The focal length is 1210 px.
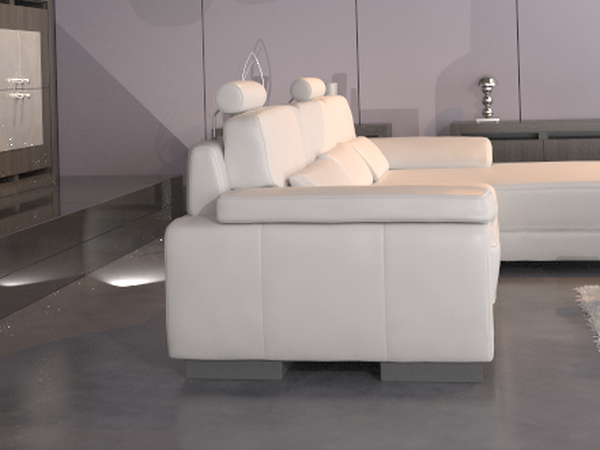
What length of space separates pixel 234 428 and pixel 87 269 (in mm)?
2566

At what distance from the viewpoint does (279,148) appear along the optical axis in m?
3.85

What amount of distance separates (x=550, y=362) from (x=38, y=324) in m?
1.84

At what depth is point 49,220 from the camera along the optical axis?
16.5 ft

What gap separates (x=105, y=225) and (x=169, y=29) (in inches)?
92.5

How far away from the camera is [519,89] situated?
7.46 m

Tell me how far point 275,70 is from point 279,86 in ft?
0.35

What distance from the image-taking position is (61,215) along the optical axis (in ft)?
17.0

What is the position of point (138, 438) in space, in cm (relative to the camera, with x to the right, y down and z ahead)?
(-39, 51, 302)

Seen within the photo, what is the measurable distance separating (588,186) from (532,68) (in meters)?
2.48

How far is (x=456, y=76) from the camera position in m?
7.49

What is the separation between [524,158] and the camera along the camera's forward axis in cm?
707

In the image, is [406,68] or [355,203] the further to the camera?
[406,68]

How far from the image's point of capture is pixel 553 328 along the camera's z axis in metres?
4.13

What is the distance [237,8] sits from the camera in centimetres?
764

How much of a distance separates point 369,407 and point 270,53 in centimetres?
469

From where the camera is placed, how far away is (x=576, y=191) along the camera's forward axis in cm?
508

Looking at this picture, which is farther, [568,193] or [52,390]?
[568,193]

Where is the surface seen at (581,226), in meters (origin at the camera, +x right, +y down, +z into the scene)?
(1.18, 0.00, 5.12)

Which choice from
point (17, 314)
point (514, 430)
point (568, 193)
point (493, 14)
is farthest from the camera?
point (493, 14)

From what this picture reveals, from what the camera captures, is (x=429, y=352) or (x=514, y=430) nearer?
(x=514, y=430)

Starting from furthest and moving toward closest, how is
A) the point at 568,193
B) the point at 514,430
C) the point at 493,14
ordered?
the point at 493,14 > the point at 568,193 > the point at 514,430

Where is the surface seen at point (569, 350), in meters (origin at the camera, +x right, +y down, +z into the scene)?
(0.83, 0.38, 3.81)
